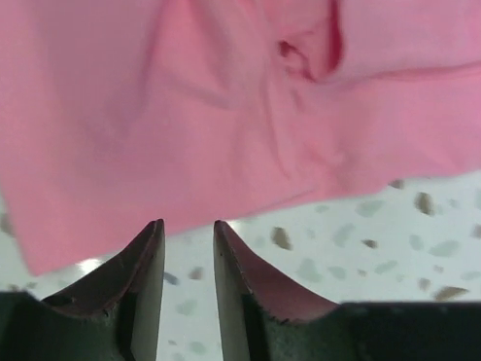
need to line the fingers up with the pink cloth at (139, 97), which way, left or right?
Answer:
Left!
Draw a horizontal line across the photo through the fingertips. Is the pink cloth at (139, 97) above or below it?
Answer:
Above
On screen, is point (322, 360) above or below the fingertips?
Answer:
Below
